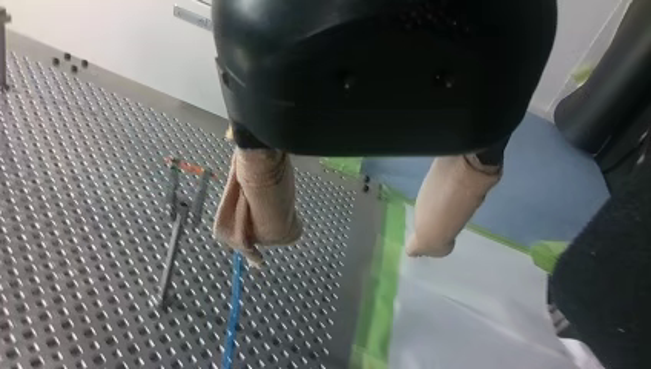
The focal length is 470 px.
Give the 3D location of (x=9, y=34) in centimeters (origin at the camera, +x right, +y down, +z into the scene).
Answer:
(-51.7, -26.4, 74.8)

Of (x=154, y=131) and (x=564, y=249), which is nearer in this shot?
(x=154, y=131)

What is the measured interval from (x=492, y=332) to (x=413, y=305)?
117mm

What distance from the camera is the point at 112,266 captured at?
476mm

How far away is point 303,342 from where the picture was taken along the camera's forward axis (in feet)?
1.580

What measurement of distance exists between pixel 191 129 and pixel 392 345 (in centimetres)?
44.1

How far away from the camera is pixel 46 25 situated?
882mm

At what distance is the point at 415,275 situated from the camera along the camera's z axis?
2.103 feet

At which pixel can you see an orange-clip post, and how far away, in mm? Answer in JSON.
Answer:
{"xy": [172, 246], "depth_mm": 419}

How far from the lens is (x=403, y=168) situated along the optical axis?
0.896 meters

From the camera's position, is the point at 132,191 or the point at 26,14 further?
the point at 26,14

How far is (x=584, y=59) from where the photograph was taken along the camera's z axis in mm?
1309

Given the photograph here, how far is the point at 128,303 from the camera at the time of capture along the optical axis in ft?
1.459

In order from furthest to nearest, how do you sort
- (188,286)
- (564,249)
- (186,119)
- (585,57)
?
(585,57) > (564,249) > (186,119) > (188,286)

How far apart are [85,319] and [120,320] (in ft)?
0.096

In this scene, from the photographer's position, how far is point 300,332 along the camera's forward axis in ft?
1.615

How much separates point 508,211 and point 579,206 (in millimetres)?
199

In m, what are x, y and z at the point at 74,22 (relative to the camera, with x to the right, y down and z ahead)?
(-0.555, -0.382, 1.013)
